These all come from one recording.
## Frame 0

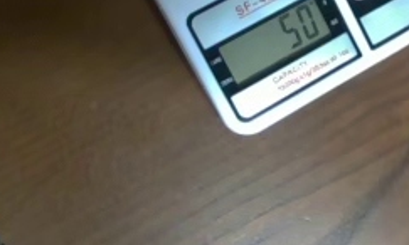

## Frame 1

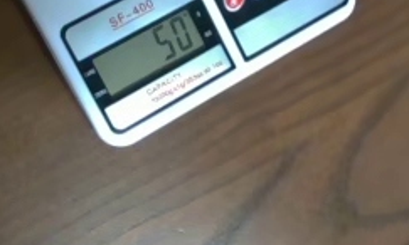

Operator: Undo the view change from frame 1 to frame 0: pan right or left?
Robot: Right
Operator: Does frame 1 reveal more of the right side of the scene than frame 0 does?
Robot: Yes
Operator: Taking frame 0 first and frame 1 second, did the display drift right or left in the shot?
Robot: Left
